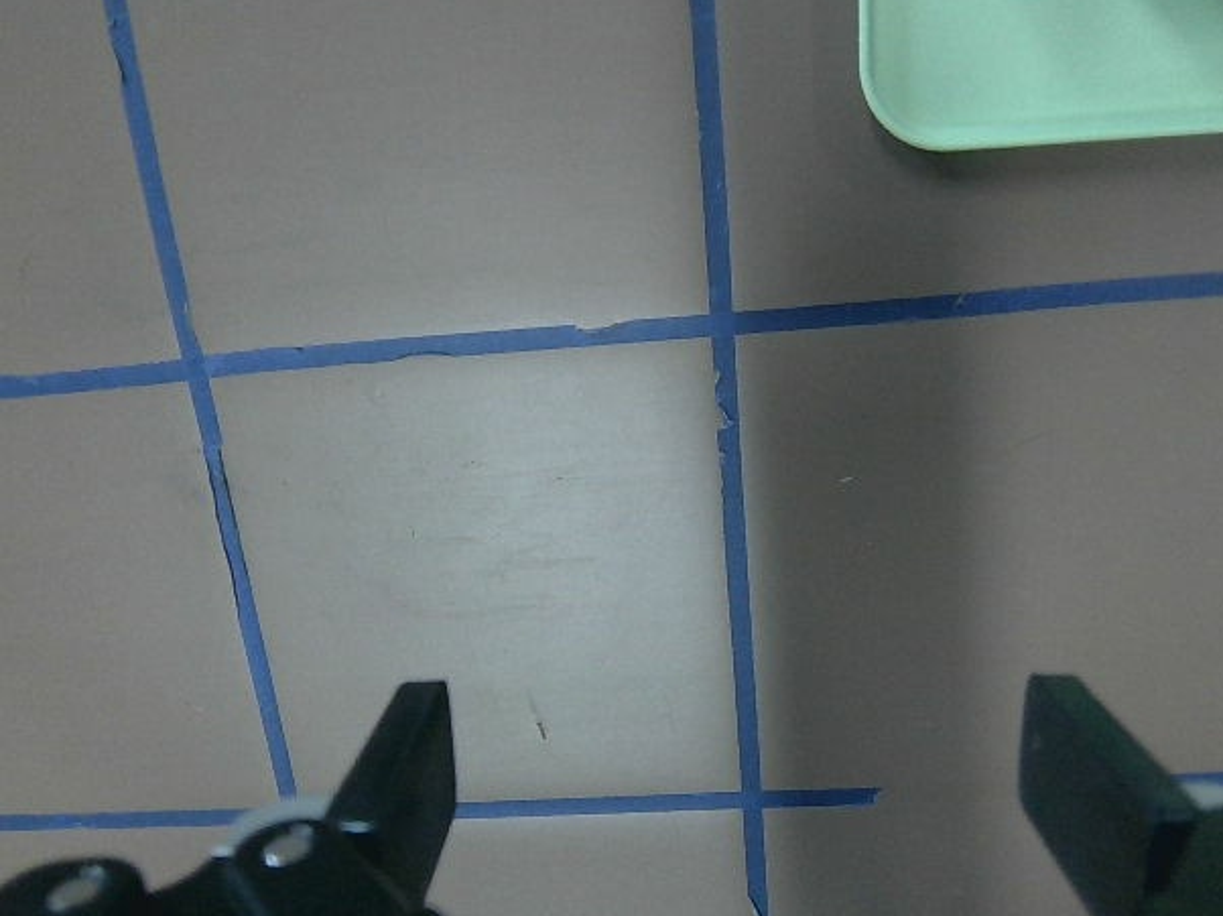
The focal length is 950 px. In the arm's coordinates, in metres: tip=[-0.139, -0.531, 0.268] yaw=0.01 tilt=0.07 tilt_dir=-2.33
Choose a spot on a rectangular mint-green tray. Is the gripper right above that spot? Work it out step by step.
Rectangular mint-green tray: pixel (968, 70)
Going straight down, the gripper lands at: (735, 407)
Gap right in the picture ≈ 0.091 m
Gap up in the picture ≈ 0.136 m
Picture right, in the arm's axes = (cos(yaw), sin(yaw)) = (cos(0.01), sin(0.01)) = (1.000, 0.010)
Picture up, in the arm's axes = (-sin(yaw), cos(yaw)) = (-0.010, 1.000)
Move = gap right × picture right + gap up × picture up = 0.091 × (1.000, 0.010) + 0.136 × (-0.010, 1.000) = (0.090, 0.137) m
New position = tip + move = (-0.139, -0.531) + (0.090, 0.137) = (-0.049, -0.394) m
Length of the move = √(0.090² + 0.137²) = 0.164 m
Lined up (within 0.02 m)? 0.164 ≥ 0.02, so no
